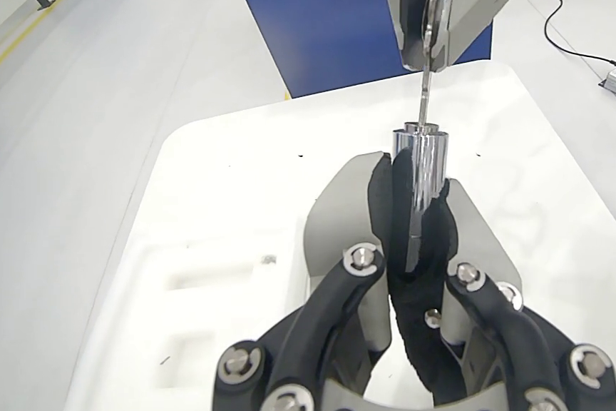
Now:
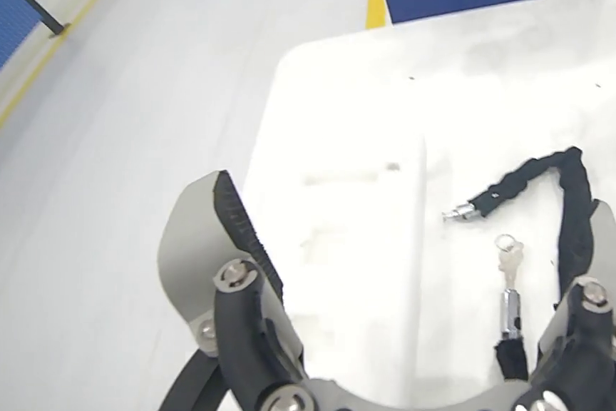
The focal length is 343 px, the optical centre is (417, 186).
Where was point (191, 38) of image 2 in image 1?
[97, 106]
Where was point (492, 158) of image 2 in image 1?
hidden
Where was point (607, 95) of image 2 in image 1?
[486, 164]
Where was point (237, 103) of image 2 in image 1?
[146, 173]
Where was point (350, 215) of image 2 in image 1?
[219, 321]
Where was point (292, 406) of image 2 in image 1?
on the gripper
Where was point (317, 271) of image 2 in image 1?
[178, 393]
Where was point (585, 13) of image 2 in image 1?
[467, 84]
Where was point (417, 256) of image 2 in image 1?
hidden
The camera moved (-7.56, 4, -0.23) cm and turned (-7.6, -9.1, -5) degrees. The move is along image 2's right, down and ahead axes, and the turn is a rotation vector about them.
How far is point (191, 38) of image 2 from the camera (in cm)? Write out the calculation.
In image 1: (97, 106)
Lens distortion: too large to triangulate
Depth by eye ≈ 190.3 cm
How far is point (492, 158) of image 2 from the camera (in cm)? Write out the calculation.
In image 1: hidden, so can't triangulate
Depth by eye ≈ 41.0 cm
